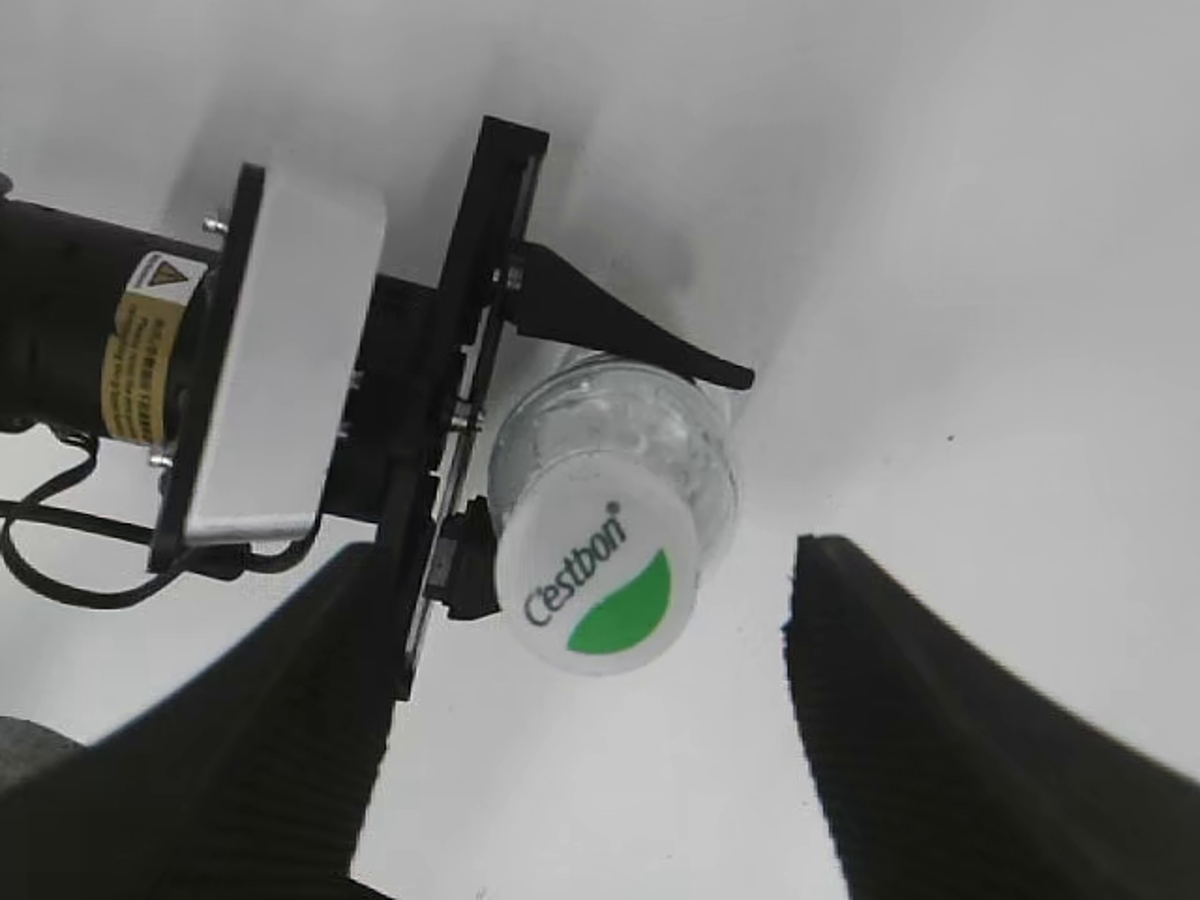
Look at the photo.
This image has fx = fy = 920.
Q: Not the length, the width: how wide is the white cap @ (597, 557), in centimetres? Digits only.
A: 3.5
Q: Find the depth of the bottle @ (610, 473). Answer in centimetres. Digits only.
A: 15.8
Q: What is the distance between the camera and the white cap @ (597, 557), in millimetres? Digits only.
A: 153
